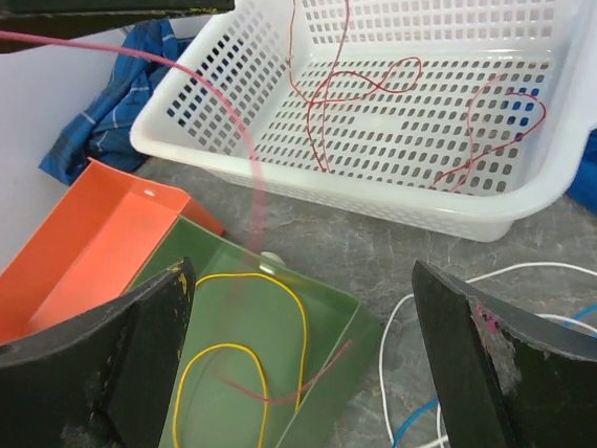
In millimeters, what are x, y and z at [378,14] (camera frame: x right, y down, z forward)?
(81, -213, 405)

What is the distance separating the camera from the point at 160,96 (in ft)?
1.253

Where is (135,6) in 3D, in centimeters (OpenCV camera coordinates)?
(-5.2, -6.9, 12.9)

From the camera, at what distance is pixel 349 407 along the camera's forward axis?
26.9 centimetres

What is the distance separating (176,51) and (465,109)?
35.9 cm

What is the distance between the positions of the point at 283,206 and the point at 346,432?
19.9cm

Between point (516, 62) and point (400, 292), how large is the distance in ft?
0.755

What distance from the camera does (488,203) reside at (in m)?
0.185

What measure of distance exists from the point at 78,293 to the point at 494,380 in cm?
45.9

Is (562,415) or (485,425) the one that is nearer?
(562,415)

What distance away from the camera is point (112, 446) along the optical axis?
0.090 metres

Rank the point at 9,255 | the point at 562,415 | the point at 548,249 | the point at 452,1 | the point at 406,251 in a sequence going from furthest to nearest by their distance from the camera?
the point at 9,255
the point at 452,1
the point at 406,251
the point at 548,249
the point at 562,415

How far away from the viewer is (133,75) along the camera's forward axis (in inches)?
20.50

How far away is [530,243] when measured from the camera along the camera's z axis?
272 mm

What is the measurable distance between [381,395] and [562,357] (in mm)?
219

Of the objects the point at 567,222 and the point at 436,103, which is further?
the point at 436,103

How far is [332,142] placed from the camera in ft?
1.288

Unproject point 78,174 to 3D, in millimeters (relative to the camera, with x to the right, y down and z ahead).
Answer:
(-276, -62, 515)

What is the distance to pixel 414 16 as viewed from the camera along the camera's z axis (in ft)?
1.266

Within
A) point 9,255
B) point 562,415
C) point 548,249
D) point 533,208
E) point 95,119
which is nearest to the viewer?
point 562,415

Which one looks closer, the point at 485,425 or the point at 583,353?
the point at 583,353

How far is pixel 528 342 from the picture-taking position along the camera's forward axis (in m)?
0.076

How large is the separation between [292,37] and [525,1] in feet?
0.793
